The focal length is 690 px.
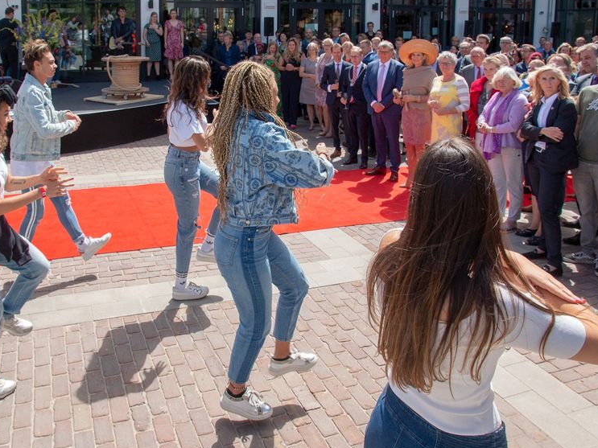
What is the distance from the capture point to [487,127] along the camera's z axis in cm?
723

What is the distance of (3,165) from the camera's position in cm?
417

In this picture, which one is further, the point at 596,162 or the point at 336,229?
the point at 336,229

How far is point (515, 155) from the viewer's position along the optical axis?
23.8 feet

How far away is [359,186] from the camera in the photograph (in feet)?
32.8

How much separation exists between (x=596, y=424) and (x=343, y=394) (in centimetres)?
146

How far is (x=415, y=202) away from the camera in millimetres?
1968

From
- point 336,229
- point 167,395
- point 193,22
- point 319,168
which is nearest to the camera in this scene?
point 319,168

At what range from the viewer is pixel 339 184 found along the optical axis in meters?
10.1

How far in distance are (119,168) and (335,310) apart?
22.2 feet

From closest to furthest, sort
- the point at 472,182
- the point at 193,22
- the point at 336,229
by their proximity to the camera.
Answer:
1. the point at 472,182
2. the point at 336,229
3. the point at 193,22

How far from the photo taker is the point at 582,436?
385 cm

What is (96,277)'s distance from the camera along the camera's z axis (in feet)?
20.6

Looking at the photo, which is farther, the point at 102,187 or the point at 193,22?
the point at 193,22

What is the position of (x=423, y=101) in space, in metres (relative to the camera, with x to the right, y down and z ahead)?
(1.66, -1.63, 9.27)

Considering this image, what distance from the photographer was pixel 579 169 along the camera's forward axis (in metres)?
6.52

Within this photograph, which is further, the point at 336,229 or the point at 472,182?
the point at 336,229

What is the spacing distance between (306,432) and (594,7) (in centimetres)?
2927

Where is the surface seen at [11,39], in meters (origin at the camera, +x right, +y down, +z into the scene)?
(-7.35, -4.71, 17.52)

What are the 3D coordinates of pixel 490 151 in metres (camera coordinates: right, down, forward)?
(2.03, -0.77, 7.38)

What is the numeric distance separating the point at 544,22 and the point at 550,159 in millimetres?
24703

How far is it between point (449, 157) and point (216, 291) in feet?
13.8

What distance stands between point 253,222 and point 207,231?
7.93 ft
